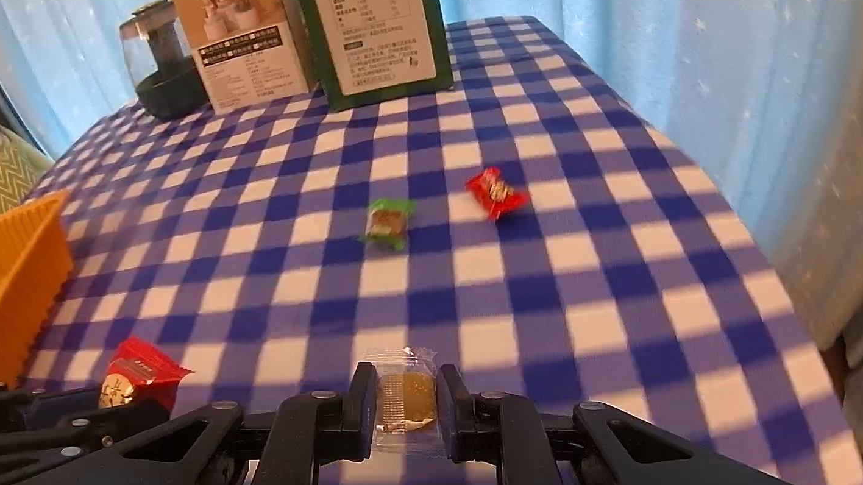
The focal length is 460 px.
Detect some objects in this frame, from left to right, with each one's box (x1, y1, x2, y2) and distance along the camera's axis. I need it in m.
- red wrapped candy: [99, 336, 193, 412]; 0.178 m
- green wrapped candy: [361, 199, 414, 250]; 0.289 m
- red wrapped candy: [466, 167, 528, 221]; 0.280 m

